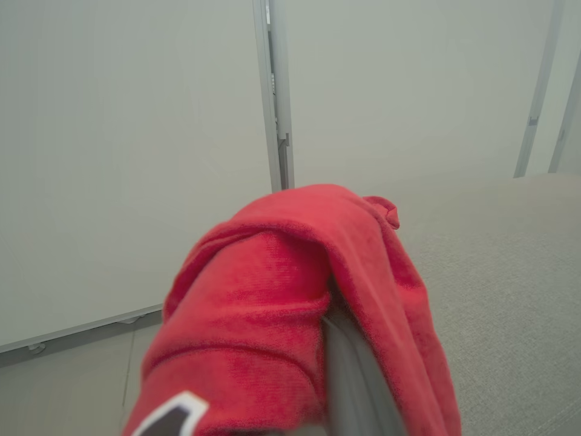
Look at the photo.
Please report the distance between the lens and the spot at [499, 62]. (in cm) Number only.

99.4

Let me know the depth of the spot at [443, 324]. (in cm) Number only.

29.1

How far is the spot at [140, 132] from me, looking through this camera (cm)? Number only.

66.7

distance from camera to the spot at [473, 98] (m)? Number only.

1.008

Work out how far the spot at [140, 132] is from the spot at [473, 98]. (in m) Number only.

1.064

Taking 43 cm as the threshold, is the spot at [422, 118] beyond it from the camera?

yes

